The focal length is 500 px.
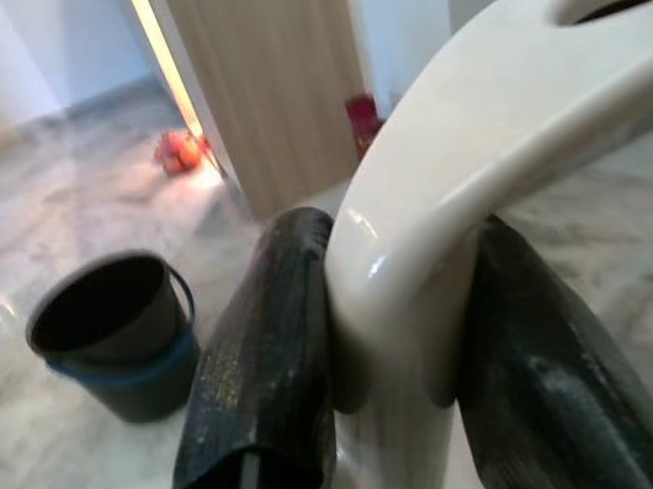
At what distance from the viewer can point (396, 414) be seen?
0.077 meters

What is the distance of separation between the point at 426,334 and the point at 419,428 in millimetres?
23

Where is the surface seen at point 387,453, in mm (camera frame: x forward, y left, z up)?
(85, -10, -35)

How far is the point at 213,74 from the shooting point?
4.103 ft

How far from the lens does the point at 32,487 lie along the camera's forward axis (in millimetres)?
983

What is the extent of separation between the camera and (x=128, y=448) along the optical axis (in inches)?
39.15

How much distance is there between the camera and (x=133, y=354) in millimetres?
900

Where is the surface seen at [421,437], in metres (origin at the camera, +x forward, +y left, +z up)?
(0.083, -0.016, -0.032)

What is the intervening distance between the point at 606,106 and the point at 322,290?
0.056 metres

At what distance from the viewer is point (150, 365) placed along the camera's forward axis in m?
0.930

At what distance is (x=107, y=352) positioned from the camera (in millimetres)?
873

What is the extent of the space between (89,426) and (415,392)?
3.852ft

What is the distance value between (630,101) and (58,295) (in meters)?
1.115

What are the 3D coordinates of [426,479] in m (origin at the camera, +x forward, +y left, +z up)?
(0.094, -0.019, -0.044)

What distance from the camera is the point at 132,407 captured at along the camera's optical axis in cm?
97.9

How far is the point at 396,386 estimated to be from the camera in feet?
0.234
